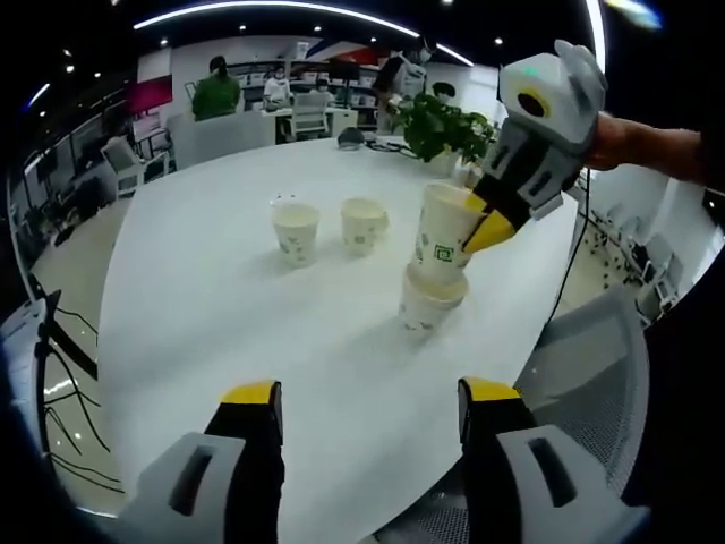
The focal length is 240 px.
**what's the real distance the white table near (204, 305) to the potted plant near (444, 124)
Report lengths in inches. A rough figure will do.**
about 33 inches

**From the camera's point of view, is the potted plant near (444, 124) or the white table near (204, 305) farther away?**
the potted plant

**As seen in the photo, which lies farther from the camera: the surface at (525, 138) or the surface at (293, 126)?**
the surface at (293, 126)

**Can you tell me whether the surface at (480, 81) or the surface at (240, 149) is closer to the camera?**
the surface at (240, 149)

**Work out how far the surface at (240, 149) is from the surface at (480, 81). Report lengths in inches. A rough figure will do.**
about 207 inches

